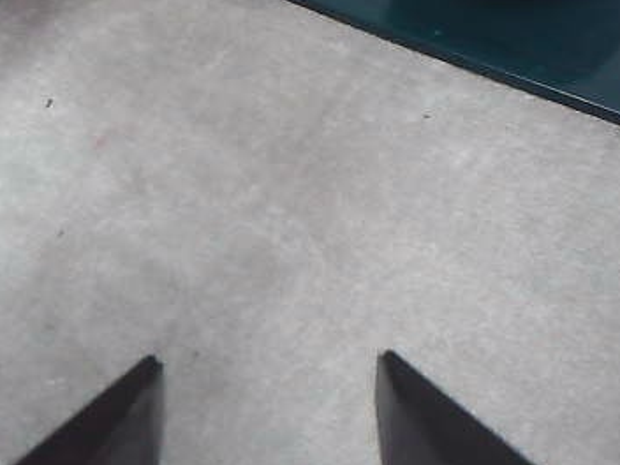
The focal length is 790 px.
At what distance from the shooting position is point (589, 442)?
0.290 m

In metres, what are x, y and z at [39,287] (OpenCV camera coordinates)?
(-0.127, 0.026, 0.369)

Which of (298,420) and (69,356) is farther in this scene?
(69,356)

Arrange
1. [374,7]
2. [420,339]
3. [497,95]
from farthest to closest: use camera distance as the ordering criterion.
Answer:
[374,7] → [497,95] → [420,339]

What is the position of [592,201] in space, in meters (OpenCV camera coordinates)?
(0.111, -0.012, 0.319)

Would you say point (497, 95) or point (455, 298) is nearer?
point (455, 298)

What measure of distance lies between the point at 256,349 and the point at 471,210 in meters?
0.106

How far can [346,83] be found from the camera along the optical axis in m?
0.367

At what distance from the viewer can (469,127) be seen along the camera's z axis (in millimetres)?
344

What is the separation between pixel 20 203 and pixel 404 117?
7.62 inches

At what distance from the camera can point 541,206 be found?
32.4cm

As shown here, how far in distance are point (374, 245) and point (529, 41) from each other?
0.113 metres

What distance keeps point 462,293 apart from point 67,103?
22.5 cm

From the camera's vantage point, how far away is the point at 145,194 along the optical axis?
0.372 meters

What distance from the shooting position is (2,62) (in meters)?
0.427

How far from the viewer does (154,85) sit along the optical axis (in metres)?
0.395

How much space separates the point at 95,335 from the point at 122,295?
0.069 ft

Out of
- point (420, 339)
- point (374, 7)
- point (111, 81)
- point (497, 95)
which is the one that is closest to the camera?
point (420, 339)

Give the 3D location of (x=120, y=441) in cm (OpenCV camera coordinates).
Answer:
(-2.3, 2.5, 9.6)

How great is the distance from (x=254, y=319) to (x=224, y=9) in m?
0.166

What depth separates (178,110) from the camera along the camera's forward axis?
1.264ft

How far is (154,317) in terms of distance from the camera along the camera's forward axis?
1.143 feet

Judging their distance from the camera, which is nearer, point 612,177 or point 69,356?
point 612,177
